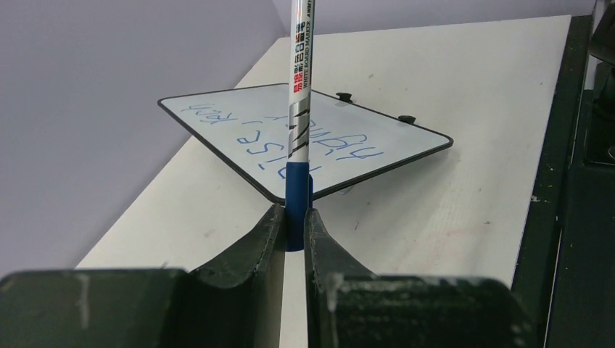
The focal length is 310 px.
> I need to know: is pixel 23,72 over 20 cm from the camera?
yes
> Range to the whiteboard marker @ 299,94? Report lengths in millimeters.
about 129 mm
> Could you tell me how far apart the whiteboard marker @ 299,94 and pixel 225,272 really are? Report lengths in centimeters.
about 8.1 cm
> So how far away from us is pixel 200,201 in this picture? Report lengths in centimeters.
about 60.8 cm
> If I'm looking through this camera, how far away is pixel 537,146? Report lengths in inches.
about 16.7 in
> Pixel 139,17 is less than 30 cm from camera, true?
no
